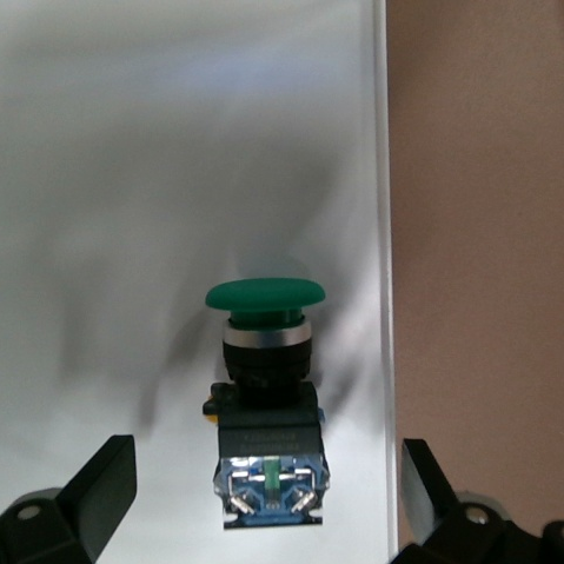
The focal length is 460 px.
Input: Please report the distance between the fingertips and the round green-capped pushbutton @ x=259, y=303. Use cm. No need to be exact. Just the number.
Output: 6
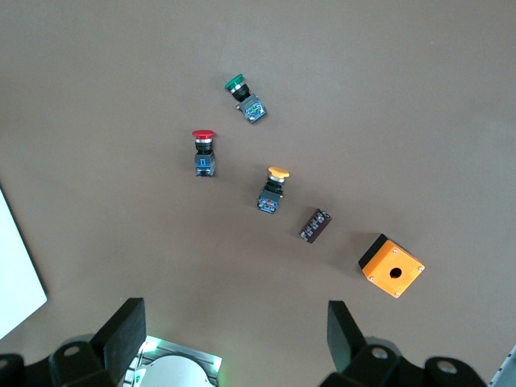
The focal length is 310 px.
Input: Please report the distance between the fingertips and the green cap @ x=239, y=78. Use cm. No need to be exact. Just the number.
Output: 43
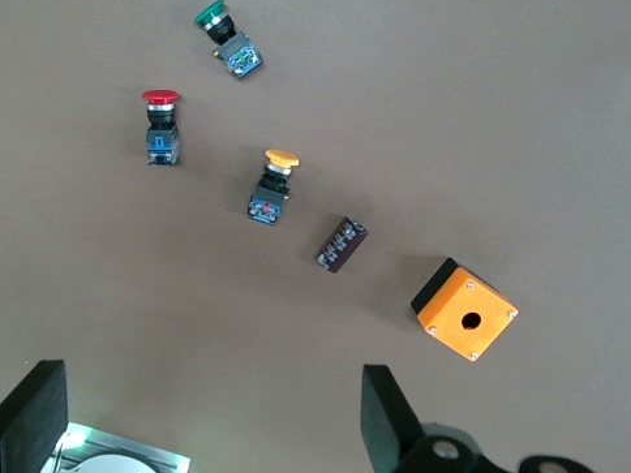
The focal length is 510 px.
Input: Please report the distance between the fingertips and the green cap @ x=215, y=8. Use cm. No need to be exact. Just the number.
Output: 43
